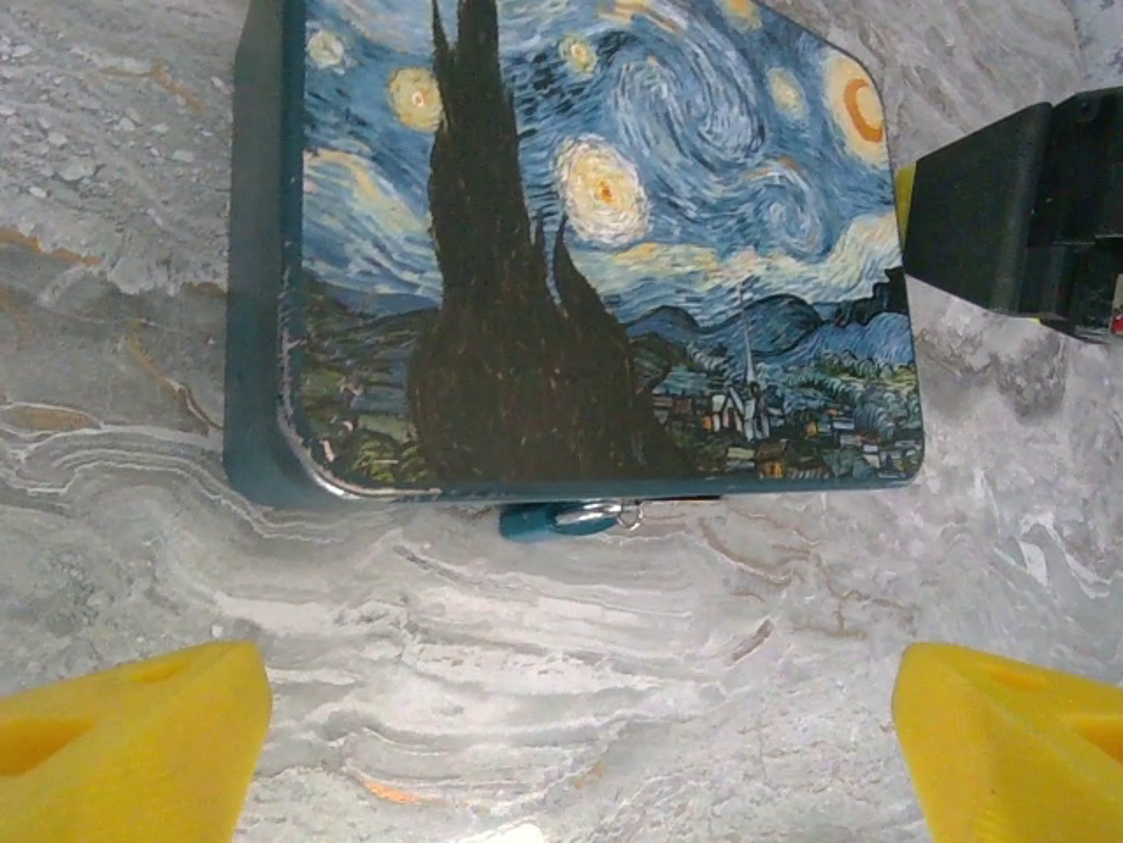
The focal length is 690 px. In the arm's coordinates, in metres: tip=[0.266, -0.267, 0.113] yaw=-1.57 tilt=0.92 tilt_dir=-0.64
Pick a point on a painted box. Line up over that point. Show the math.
Painted box: at (597, 246)
Where the gripper would land: (329, 634)
Offset right in the picture ≈ 0.020 m
Offset up in the picture ≈ 0.077 m
Picture right, in the arm's axes = (cos(yaw), sin(yaw)) = (cos(-1.57), sin(-1.57)) = (0.001, -1.000)
Picture up, in the arm's axes = (-sin(yaw), cos(yaw)) = (1.000, 0.001)
Move = offset right × picture right + offset up × picture up = 0.020 × (0.001, -1.000) + 0.077 × (1.000, 0.001) = (0.077, -0.020) m
Target = tip + move = (0.266, -0.267) + (0.077, -0.020) = (0.343, -0.287) m
Distance to move = √(0.077² + (-0.020)²) = 0.080 m
Lined up to begin with (within 0.02 m)? 0.080 ≥ 0.02, so no
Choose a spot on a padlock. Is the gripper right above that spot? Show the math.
Padlock: at (562, 517)
Where the gripper would land: (329, 634)
Offset right in the picture ≈ 0.048 m
Offset up in the picture ≈ 0.030 m
Picture right, in the arm's axes = (cos(yaw), sin(yaw)) = (cos(-1.57), sin(-1.57)) = (0.001, -1.000)
Picture up, in the arm's axes = (-sin(yaw), cos(yaw)) = (1.000, 0.001)
Move = offset right × picture right + offset up × picture up = 0.048 × (0.001, -1.000) + 0.030 × (1.000, 0.001) = (0.030, -0.048) m
Target = tip + move = (0.266, -0.267) + (0.030, -0.048) = (0.296, -0.315) m
Distance to move = √(0.030² + (-0.048)²) = 0.057 m
Lined up (within 0.02 m)? 0.057 ≥ 0.02, so no
